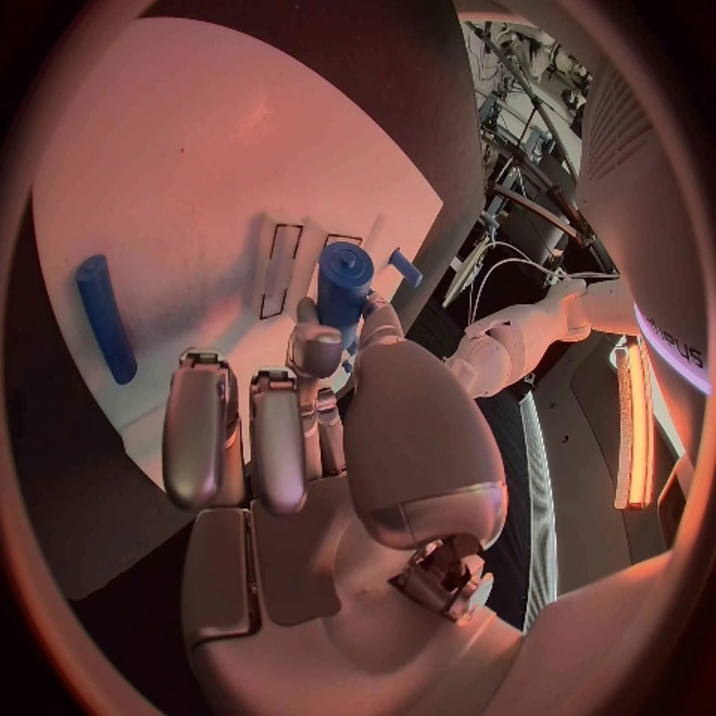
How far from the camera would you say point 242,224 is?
86mm

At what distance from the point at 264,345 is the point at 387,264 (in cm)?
16.5

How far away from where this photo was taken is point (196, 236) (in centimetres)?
7.0

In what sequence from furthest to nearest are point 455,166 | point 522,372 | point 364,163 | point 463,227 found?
point 463,227 → point 522,372 → point 455,166 → point 364,163

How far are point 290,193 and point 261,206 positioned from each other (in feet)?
0.059

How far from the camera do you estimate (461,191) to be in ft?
0.944

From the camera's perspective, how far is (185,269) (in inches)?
2.94

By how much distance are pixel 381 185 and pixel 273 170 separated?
0.099 meters

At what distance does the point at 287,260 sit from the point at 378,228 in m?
0.108

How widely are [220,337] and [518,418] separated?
319.8cm

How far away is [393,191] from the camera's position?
0.160m

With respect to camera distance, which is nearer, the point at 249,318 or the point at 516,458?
the point at 249,318

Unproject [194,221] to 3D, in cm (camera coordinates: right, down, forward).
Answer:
(-7.1, -4.9, 6.6)

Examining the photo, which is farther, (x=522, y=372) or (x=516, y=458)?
(x=516, y=458)

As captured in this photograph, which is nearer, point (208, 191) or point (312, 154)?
point (208, 191)

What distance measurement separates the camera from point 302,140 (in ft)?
0.258

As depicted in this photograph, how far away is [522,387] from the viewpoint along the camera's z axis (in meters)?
2.394

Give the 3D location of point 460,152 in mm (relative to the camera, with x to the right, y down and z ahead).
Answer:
(148, -226, 197)

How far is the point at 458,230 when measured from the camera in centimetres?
44.1

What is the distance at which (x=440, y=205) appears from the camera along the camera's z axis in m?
0.260

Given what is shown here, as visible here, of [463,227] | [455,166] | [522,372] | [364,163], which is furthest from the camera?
[463,227]

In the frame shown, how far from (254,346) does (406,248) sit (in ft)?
0.719

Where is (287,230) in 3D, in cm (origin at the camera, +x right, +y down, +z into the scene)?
(-3.6, -5.5, 9.8)
